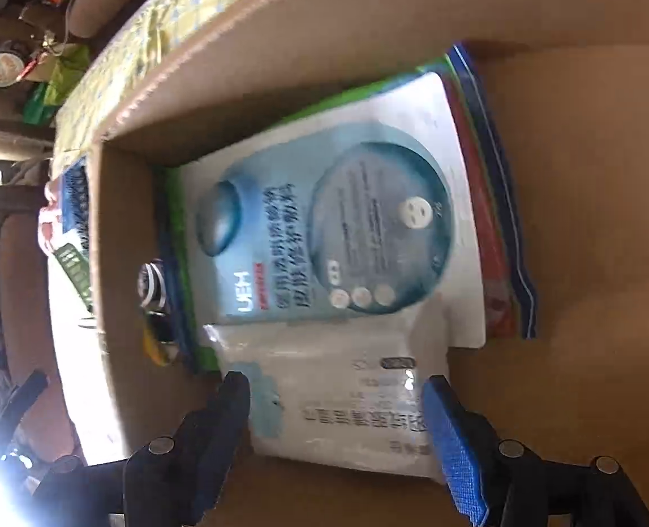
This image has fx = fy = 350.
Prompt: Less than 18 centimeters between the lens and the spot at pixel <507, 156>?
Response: yes

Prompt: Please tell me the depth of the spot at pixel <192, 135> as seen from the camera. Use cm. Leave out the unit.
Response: 17.9

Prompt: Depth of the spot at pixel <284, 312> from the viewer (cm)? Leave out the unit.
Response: 16.1

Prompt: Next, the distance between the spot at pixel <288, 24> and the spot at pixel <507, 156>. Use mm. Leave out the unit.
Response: 108

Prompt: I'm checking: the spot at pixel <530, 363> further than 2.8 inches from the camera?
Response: yes

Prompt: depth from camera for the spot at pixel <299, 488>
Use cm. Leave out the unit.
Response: 14.2

